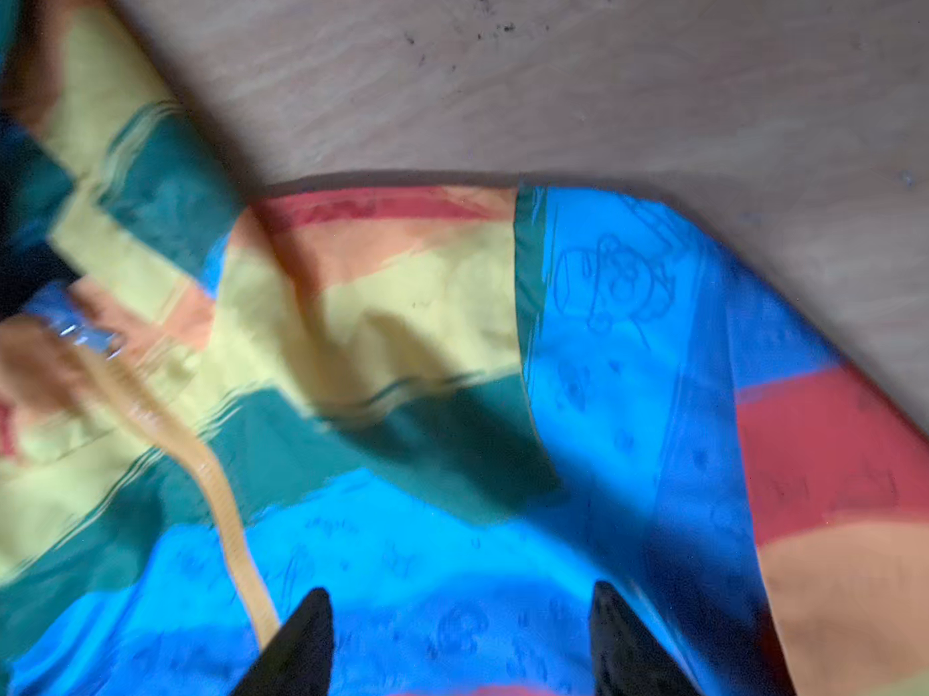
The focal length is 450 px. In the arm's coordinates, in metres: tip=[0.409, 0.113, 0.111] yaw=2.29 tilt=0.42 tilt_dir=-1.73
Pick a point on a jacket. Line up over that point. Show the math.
Jacket: pixel (389, 442)
Spot straight below the gripper: (506, 461)
Gap right in the picture ≈ -0.044 m
Gap up in the picture ≈ 0.008 m
Picture right, in the arm's axes = (cos(yaw), sin(yaw)) = (cos(2.29), sin(2.29)) = (-0.659, 0.752)
Picture up, in the arm's axes = (-sin(yaw), cos(yaw)) = (-0.752, -0.659)
Move = gap right · picture right + gap up · picture up = -0.044 · (-0.659, 0.752) + 0.008 · (-0.752, -0.659) = (0.023, -0.038) m
New position = tip + move = (0.409, 0.113) + (0.023, -0.038) = (0.432, 0.075) m
Length of the move = √(0.023² + (-0.038)²) = 0.044 m
Lined up to begin with (within 0.02 m)? 0.044 ≥ 0.02, so no
